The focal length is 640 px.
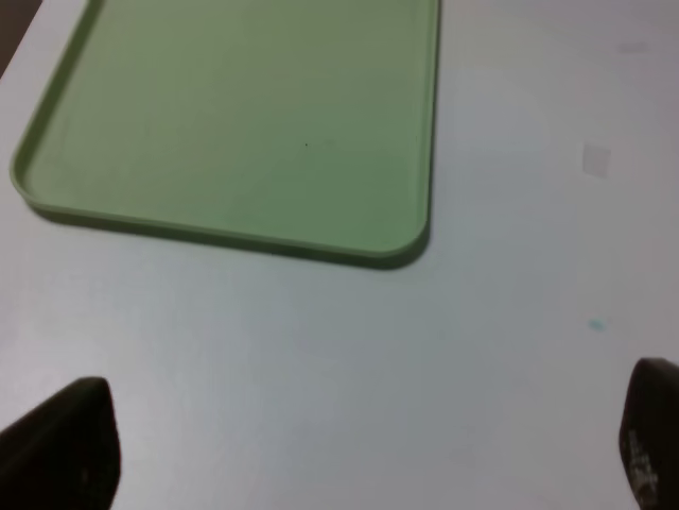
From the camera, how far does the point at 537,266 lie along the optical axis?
0.419 m

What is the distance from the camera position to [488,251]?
1.386ft

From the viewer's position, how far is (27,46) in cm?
48.2

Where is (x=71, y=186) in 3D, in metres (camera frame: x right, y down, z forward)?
(-0.172, -0.043, 0.419)

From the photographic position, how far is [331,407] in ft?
1.179

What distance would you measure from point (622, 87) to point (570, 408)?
0.277 metres

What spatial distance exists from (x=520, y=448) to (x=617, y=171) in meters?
0.224

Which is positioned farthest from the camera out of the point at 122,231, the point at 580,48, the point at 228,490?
the point at 580,48

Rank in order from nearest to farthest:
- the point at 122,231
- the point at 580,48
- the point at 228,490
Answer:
the point at 228,490, the point at 122,231, the point at 580,48

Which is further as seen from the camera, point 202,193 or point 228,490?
point 202,193

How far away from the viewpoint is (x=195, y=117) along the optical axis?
459 millimetres

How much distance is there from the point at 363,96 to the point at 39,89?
0.759 feet

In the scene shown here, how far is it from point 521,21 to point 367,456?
0.387m

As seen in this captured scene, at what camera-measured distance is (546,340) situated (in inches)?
15.42

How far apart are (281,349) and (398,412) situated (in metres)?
0.076

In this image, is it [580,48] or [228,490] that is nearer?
[228,490]

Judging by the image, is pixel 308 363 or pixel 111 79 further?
pixel 111 79

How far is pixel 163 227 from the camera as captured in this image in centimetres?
41.0

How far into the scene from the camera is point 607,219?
444 millimetres

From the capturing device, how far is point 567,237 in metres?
0.433

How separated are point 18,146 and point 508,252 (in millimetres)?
326

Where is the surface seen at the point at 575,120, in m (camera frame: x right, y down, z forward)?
(0.179, -0.100, 0.491)

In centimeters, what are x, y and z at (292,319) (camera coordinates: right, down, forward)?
(-2.7, 3.9, 38.5)
